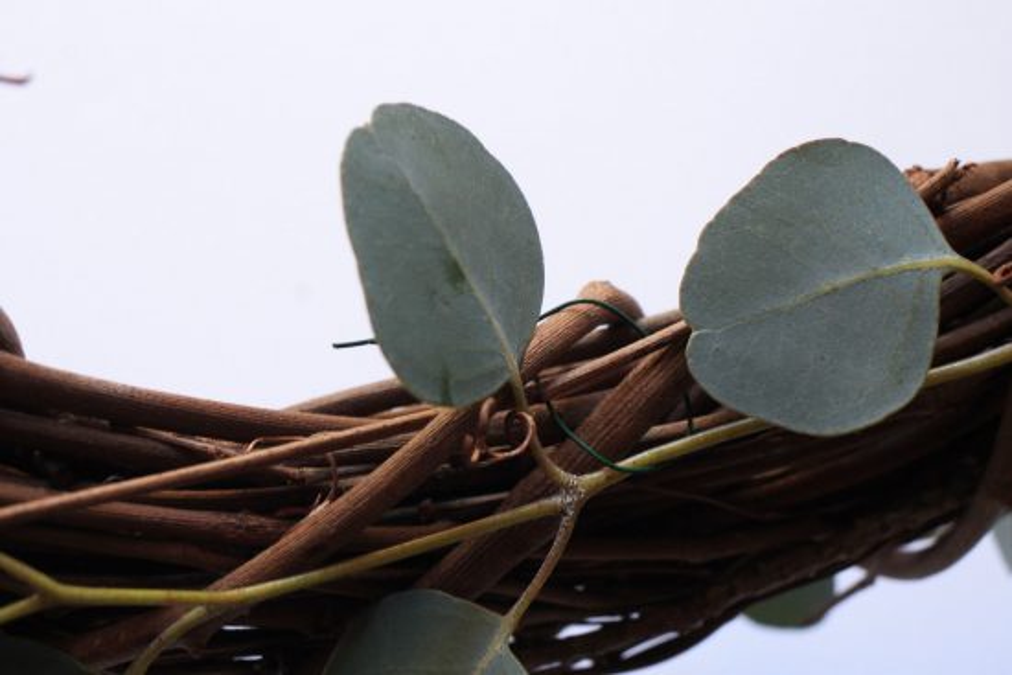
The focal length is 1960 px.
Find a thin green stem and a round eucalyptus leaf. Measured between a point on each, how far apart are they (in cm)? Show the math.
Thin green stem: at (549, 560), depth: about 34.4 cm
Round eucalyptus leaf: at (440, 252), depth: about 32.9 cm
Offset in the image plane: about 5.6 cm
Depth offset = 34.4 - 32.9 = 1.5 cm
Total distance = sqrt(offset in the image plane^2 + depth offset^2) = sqrt(5.6^2 + 1.5^2) = 5.8 cm
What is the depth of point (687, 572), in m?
0.410
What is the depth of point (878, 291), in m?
0.350
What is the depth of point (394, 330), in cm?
31.9
